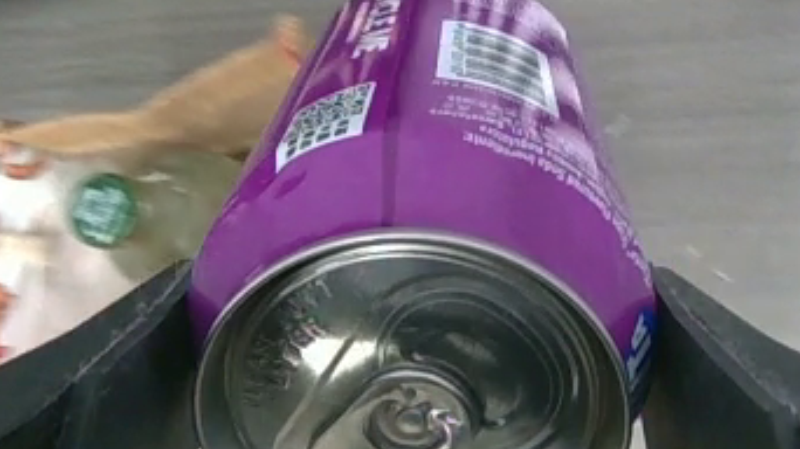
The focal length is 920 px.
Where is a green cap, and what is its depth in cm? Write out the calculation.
Position in the image: (106, 206)
Edges: (104, 174), (104, 246)
Apparent size = 246 - 174 = 72 px
True size ≈ 2.6 cm
Distance = focal length · true size / apparent size = 920 · 2.6 / 72 = 33.2 cm
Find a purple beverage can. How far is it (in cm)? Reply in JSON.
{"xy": [424, 291], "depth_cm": 11.0}
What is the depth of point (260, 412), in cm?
11.9
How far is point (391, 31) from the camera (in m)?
0.154
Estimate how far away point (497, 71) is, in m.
0.139
